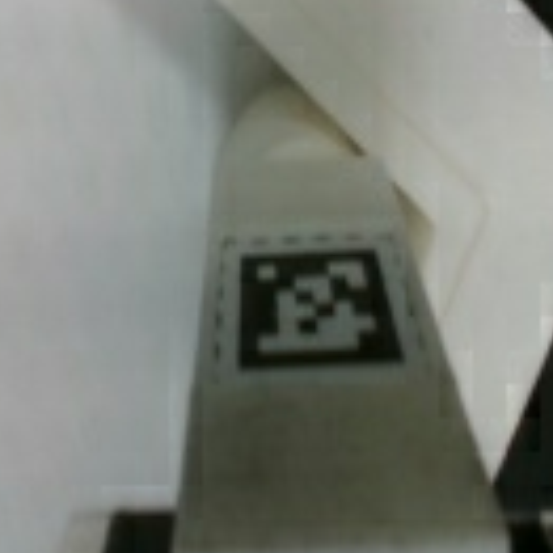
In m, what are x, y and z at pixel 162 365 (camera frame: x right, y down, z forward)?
(-0.026, 0.012, 0.155)

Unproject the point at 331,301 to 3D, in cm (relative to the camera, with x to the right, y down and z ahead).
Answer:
(0.7, 0.2, 8.1)

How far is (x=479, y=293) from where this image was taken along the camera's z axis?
0.422 feet

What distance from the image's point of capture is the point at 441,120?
12.1 cm

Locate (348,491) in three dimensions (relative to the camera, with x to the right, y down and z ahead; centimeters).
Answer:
(0.7, 1.1, 6.2)

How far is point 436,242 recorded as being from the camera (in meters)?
0.126

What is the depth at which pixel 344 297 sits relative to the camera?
8.2 centimetres

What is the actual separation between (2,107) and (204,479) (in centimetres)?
9.7

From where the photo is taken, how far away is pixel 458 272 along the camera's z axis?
127 millimetres

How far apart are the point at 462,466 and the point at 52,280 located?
109mm

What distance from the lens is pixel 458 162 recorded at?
0.402ft

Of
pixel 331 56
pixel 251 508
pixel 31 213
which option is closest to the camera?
pixel 251 508

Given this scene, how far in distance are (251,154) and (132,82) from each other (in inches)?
1.70

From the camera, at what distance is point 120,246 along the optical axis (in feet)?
0.487

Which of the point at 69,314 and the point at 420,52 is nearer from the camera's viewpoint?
the point at 420,52

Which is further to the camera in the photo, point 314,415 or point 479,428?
point 479,428

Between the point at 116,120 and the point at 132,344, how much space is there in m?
0.030

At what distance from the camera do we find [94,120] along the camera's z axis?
142 millimetres

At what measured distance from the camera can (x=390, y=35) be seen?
0.117m

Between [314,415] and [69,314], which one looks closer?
[314,415]

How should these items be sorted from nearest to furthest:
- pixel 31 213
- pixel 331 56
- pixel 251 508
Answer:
pixel 251 508
pixel 331 56
pixel 31 213

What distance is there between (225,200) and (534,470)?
10.7cm
